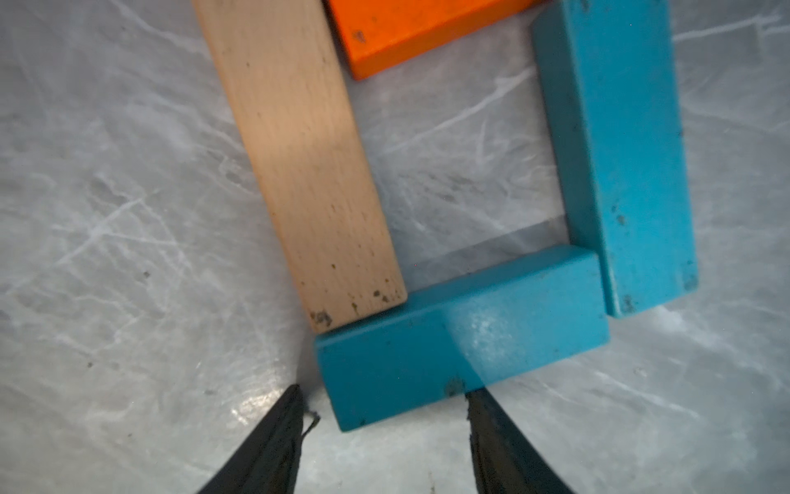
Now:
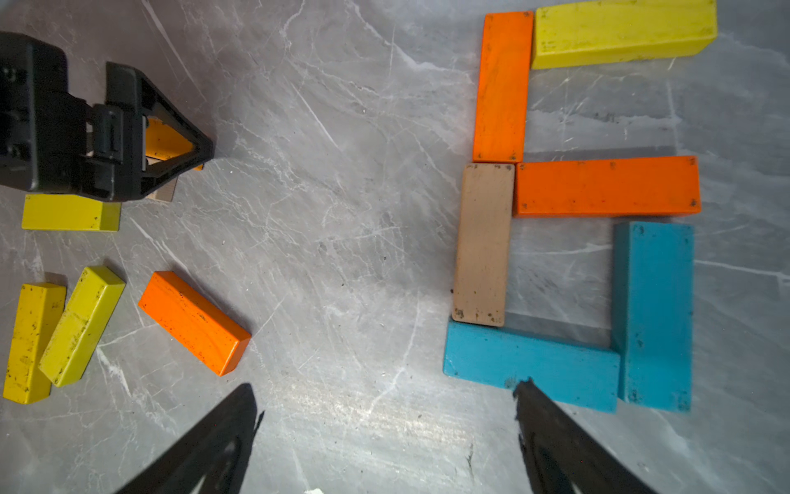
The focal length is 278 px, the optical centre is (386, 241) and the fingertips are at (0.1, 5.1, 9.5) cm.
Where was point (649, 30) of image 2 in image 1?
out of view
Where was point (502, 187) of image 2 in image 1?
[294, 9]
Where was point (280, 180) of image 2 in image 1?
out of view
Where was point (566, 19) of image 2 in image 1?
out of view
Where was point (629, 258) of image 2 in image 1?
[575, 75]
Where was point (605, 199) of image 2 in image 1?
out of view
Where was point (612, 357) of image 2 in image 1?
[587, 263]
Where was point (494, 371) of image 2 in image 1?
[420, 383]
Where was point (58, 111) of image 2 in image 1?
out of view
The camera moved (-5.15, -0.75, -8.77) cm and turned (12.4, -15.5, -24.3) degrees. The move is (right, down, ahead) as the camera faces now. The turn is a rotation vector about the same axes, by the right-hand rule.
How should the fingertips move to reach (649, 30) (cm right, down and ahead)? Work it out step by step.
In image 1: out of view, so can't triangulate
Estimated depth ≈ 15.8 cm
Right of the camera ≈ 15.0 cm
Down from the camera ≈ -11.3 cm
From the fingertips = (right, down, depth) − fingertips = (15.0, -11.3, 15.8) − (0.1, 5.1, 9.5) = (14.9, -16.4, 6.3) cm
Between the fingers? no
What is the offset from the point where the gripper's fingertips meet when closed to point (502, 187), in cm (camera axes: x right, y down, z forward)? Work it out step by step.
In image 1: (294, 9)
Lens distortion: small
Without the rotation = (294, 9) rotated by (-12.4, 15.5, 24.3) degrees = (453, 97)
Disparity in y = 97 − 187 = -90 px
Pixels from centre = 97 − 241 = -144 px
Depth = (focal length × move down − pixels from centre × move ahead) / disparity = (278 × (-0.75) − (-144) × (-8.77)) / (-90) = (-208.5 − 1262.88) / (-90) = -1471.38 / (-90) = 16.3 cm
Right of the camera ≈ 6.8 cm
Down from the camera ≈ -3.0 cm
From the fingertips = (right, down, depth) − fingertips = (6.8, -3.0, 16.3) − (0.1, 5.1, 9.5) = (6.7, -8.1, 6.8) cm
Between the fingers? no
